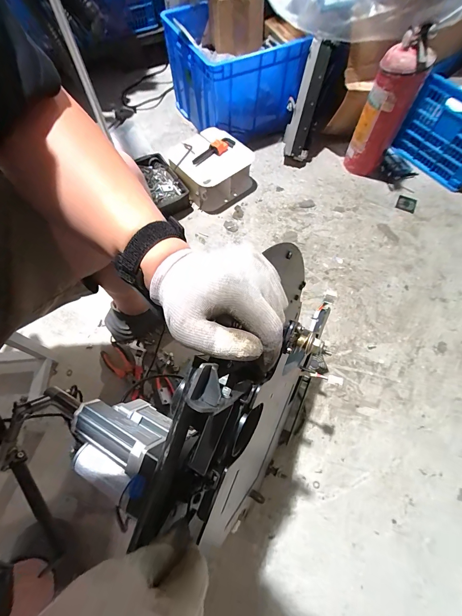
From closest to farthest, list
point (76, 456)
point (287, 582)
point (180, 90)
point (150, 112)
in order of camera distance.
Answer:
point (76, 456) → point (287, 582) → point (180, 90) → point (150, 112)

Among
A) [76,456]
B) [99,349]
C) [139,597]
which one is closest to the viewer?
[139,597]

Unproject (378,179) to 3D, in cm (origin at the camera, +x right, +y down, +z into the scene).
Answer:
(56.8, -49.3, 109.6)

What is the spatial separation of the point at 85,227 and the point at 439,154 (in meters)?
1.283

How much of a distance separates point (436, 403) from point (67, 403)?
2.761 ft

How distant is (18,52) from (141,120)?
1284 millimetres

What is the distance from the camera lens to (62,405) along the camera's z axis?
0.332 m

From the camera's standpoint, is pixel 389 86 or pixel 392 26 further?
pixel 392 26

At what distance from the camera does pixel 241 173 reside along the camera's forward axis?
111.0 cm

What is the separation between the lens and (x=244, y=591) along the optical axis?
57.4 cm

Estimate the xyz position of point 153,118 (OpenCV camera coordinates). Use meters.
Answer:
(-0.353, -0.864, 1.302)

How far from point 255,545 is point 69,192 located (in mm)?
730

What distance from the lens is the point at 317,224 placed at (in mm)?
1002

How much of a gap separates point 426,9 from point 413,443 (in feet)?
4.036

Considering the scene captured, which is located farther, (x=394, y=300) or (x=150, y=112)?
(x=150, y=112)

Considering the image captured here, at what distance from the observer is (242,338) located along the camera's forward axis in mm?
209

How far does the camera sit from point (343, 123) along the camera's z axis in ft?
3.555

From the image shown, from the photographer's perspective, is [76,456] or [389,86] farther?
[389,86]

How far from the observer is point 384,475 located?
66.3cm

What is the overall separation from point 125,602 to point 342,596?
2.064 feet

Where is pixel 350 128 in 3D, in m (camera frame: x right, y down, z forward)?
(0.457, -0.685, 1.087)

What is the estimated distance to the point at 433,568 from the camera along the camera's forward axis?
1.928 feet

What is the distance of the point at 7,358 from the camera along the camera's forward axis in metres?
0.740
